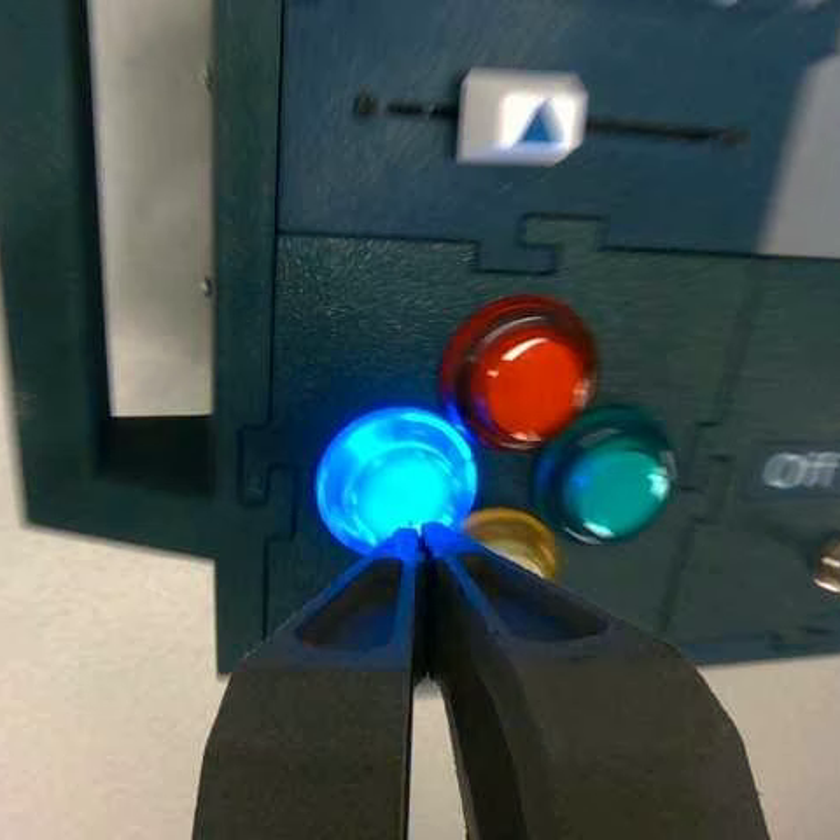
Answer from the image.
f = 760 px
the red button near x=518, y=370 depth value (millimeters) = 145
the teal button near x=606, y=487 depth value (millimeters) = 160
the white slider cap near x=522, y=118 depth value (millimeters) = 122
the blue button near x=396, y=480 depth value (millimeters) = 148
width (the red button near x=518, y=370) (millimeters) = 30
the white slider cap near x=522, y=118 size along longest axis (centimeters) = 2.1
